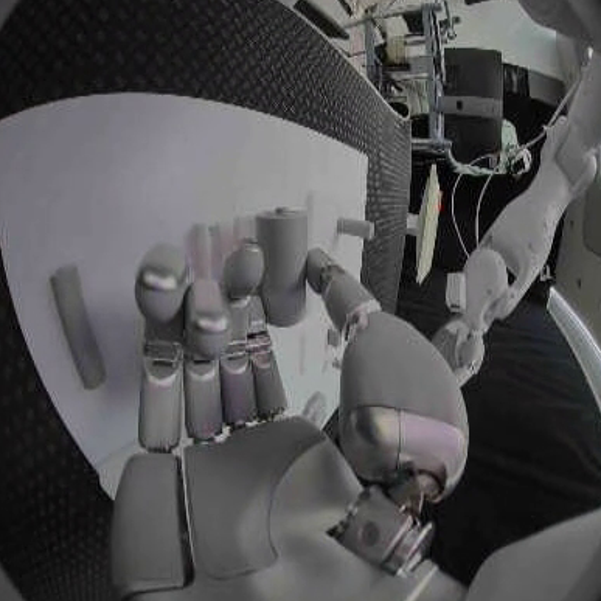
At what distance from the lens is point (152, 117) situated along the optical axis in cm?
7.8

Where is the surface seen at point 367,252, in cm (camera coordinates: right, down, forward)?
(12.2, -7.0, 36.4)

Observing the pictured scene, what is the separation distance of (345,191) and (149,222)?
225 millimetres

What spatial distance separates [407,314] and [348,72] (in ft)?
5.44

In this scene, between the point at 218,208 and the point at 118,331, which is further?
the point at 218,208

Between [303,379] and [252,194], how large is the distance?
0.20 meters

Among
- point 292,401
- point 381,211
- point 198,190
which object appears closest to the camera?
point 198,190

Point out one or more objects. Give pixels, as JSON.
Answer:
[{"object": "loose rod", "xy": [78, 325]}, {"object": "short cylinder", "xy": [280, 263]}]

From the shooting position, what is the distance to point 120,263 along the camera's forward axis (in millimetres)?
85

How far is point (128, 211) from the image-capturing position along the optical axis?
82 mm

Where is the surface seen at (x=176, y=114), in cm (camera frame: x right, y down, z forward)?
(-7.1, -8.6, 8.7)

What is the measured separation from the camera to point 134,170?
0.259ft

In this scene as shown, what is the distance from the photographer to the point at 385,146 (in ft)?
1.15

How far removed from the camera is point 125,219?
0.08m

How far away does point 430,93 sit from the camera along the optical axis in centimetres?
73.4

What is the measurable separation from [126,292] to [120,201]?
0.132 ft

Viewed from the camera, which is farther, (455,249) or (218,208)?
(455,249)

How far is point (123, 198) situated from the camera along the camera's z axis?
0.257ft
